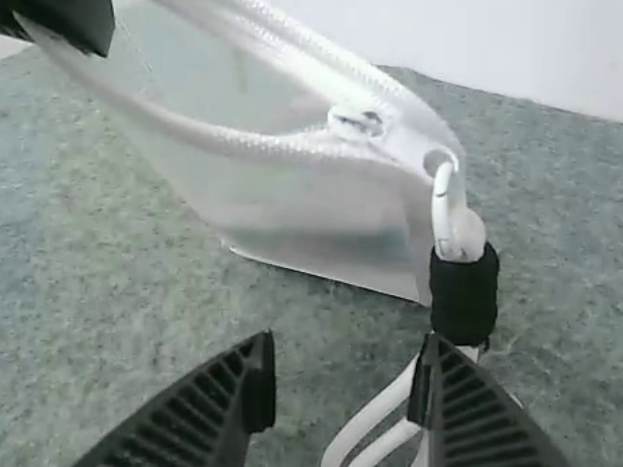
Measured from the camera, the spot at (351, 371) is 27.8 centimetres away.
The spot at (551, 394) lies at a distance from the spot at (482, 421) of about 18.6 centimetres.
The spot at (129, 341) is at a depth of 31.4 centimetres.
The spot at (305, 428) is at a depth of 26.0 centimetres.
Depth-wise, the spot at (583, 133) exceeds the spot at (551, 394) by 15.2 centimetres.
Going straight from the spot at (513, 443) to the spot at (305, 428) covers 17.9 centimetres.
distance from the spot at (583, 133) to the spot at (351, 371) is roughly 25.3 centimetres
Looking through the camera, the spot at (482, 421) is about 9.7 centimetres away.
